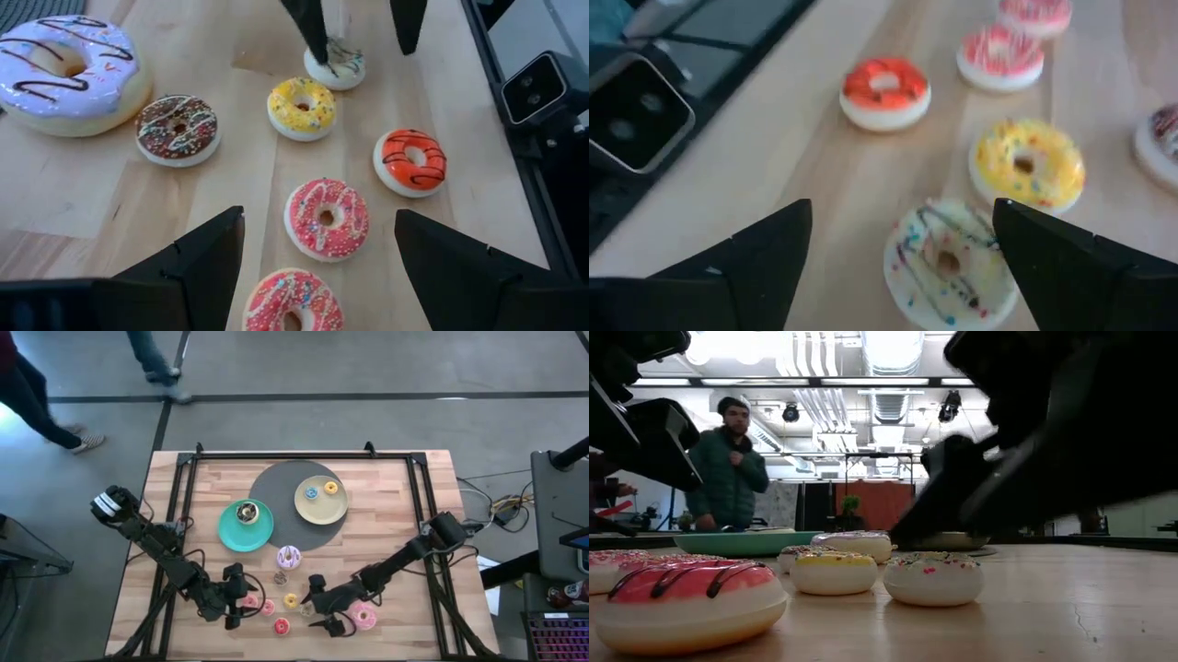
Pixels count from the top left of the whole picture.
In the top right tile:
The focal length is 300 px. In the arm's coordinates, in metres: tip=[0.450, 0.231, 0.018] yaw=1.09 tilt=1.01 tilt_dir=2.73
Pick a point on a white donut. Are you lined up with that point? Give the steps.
White donut: at (949, 262)
Where the gripper would land if lowered vertically: (911, 222)
Error right in the picture ≈ 0.013 m
Error up in the picture ≈ -0.016 m
Picture right, in the arm's axes = (cos(yaw), sin(yaw)) = (cos(1.09), sin(1.09)) = (0.462, 0.887)
Picture up, in the arm's axes = (-sin(yaw), cos(yaw)) = (-0.887, 0.462)
Move = error right × picture right + error up × picture up = 0.013 × (0.462, 0.887) + (-0.016) × (-0.887, 0.462) = (0.020, 0.004) m
New position = tip + move = (0.450, 0.231) + (0.020, 0.004) = (0.470, 0.235) m
Length of the move = √(0.020² + 0.004²) = 0.02040 m
Lined up (within 0.02 m)? 0.02040 ≥ 0.02, so no
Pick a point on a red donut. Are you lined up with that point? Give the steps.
Red donut: at (884, 92)
Where the gripper would land if lowered vertically: (911, 222)
Error right in the picture ≈ -0.009 m
Error up in the picture ≈ 0.072 m
Picture right, in the arm's axes = (cos(yaw), sin(yaw)) = (cos(1.09), sin(1.09)) = (0.462, 0.887)
Picture up, in the arm's axes = (-sin(yaw), cos(yaw)) = (-0.887, 0.462)
Move = error right × picture right + error up × picture up = -0.009 × (0.462, 0.887) + 0.072 × (-0.887, 0.462) = (-0.068, 0.025) m
New position = tip + move = (0.450, 0.231) + (-0.068, 0.025) = (0.382, 0.256) m
Length of the move = √((-0.068)² + 0.025²) = 0.072 m
Lined up (within 0.02 m)? 0.072 ≥ 0.02, so no
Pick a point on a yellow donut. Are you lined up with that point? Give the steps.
Yellow donut: at (1027, 163)
Where the gripper would land if lowered vertically: (911, 222)
Error right in the picture ≈ 0.053 m
Error up in the picture ≈ 0.029 m
Picture right, in the arm's axes = (cos(yaw), sin(yaw)) = (cos(1.09), sin(1.09)) = (0.462, 0.887)
Picture up, in the arm's axes = (-sin(yaw), cos(yaw)) = (-0.887, 0.462)
Move = error right × picture right + error up × picture up = 0.053 × (0.462, 0.887) + 0.029 × (-0.887, 0.462) = (-0.001, 0.060) m
New position = tip + move = (0.450, 0.231) + (-0.001, 0.060) = (0.449, 0.291) m
Length of the move = √((-0.001)² + 0.060²) = 0.060 m
Lined up (within 0.02 m)? 0.060 ≥ 0.02, so no
